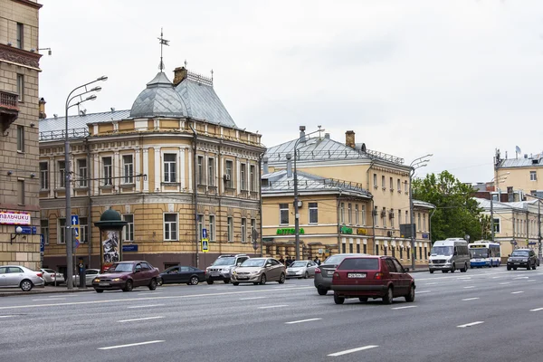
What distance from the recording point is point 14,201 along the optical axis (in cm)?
4962

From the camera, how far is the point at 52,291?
135 ft

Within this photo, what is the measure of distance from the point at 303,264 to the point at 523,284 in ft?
63.1

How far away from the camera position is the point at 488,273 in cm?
6281

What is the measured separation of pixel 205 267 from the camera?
6250 cm

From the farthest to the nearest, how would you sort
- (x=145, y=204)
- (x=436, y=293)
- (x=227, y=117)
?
(x=227, y=117) → (x=145, y=204) → (x=436, y=293)

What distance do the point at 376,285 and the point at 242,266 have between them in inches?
805

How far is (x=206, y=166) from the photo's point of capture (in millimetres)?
63938

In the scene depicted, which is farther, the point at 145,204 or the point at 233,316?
the point at 145,204

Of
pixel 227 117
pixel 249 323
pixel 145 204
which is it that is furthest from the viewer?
pixel 227 117

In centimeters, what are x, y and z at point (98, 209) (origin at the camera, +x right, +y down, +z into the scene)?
(-1177, 194, 6338)

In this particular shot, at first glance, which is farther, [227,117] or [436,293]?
[227,117]

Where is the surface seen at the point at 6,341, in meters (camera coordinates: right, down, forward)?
(-4.40, 2.67, 15.52)

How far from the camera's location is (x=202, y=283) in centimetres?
5578

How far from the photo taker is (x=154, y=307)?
25.5m

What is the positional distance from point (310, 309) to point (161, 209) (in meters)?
38.2

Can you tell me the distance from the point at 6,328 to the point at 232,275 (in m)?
28.3

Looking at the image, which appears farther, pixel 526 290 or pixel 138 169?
pixel 138 169

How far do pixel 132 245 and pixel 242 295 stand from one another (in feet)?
96.4

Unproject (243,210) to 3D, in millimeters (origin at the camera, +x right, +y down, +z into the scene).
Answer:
(-2030, 2163, 68625)

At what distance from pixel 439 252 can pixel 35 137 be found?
32.4 meters

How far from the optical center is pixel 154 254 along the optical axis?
60344mm

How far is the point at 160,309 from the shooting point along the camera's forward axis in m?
24.1
